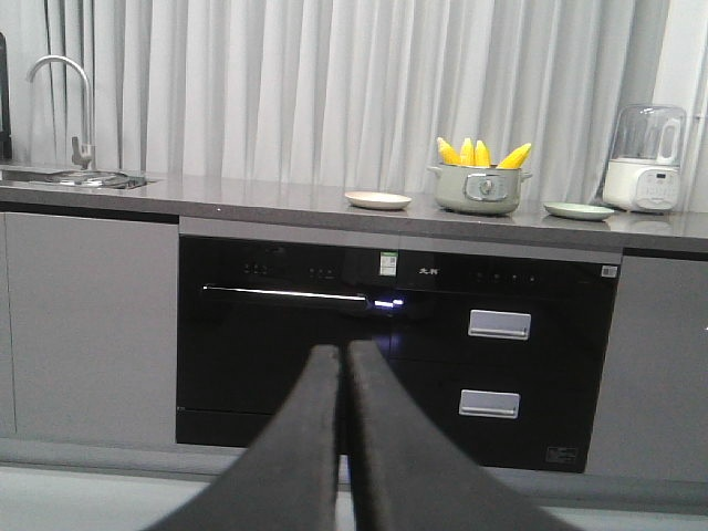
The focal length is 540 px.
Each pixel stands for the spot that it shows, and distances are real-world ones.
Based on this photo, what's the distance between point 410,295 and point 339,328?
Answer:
21.0 cm
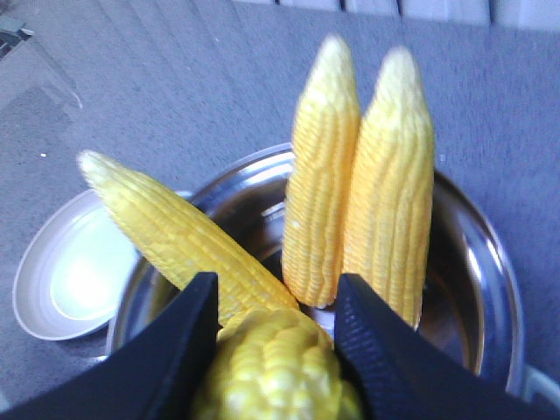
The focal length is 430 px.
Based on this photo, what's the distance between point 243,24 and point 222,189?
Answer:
50.3 cm
